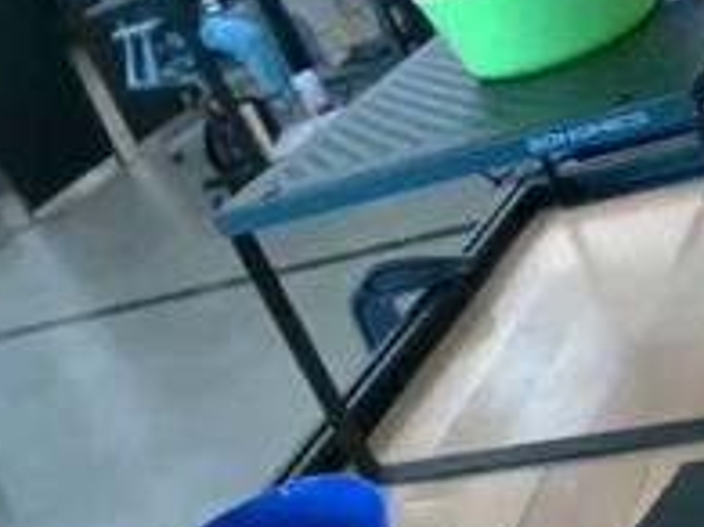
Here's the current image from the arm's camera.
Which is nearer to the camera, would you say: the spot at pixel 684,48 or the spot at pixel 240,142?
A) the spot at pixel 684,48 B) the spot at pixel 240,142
A) the spot at pixel 684,48
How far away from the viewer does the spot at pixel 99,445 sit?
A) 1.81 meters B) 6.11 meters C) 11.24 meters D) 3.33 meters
D) 3.33 meters
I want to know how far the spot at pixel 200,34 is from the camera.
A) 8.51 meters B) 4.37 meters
B) 4.37 meters
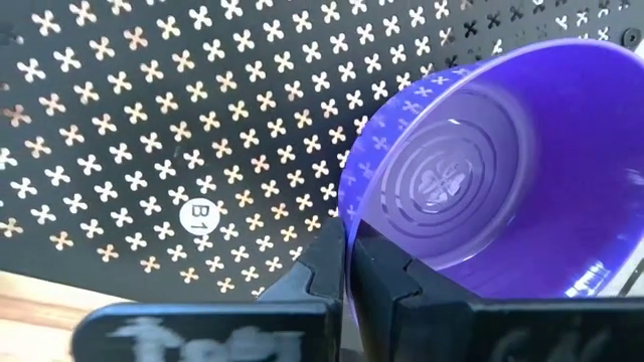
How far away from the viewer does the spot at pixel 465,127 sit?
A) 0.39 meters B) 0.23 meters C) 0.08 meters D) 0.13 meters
D) 0.13 meters
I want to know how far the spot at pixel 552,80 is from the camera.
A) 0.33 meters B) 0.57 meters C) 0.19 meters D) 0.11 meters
D) 0.11 meters
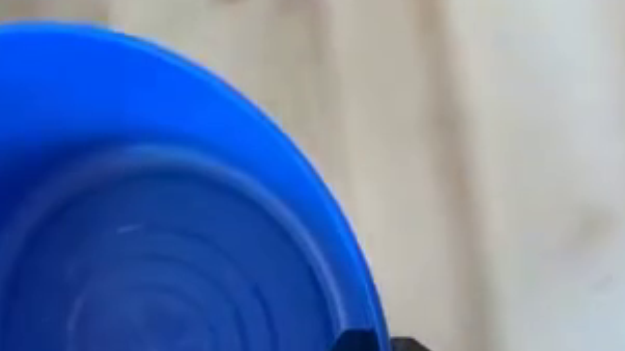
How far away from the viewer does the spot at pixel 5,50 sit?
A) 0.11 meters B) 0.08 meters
A) 0.11 meters
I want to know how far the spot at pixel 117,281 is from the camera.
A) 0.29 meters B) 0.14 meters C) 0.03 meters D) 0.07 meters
B) 0.14 meters
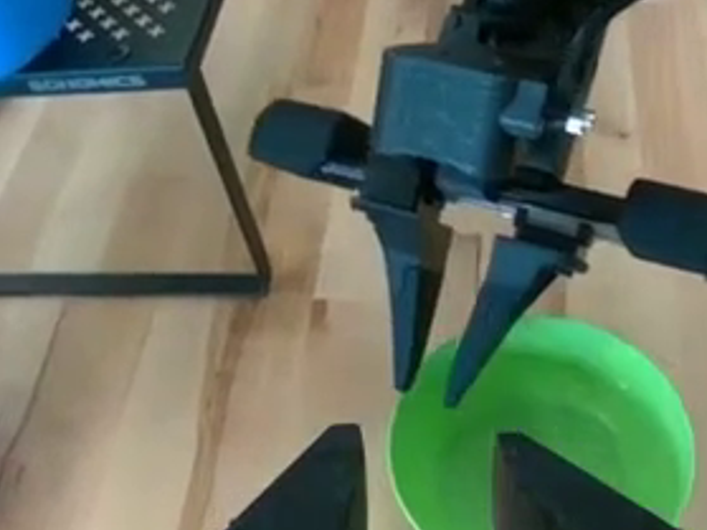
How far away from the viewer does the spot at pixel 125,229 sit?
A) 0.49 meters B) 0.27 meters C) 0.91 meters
A) 0.49 meters
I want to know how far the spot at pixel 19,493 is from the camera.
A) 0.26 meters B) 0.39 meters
B) 0.39 meters
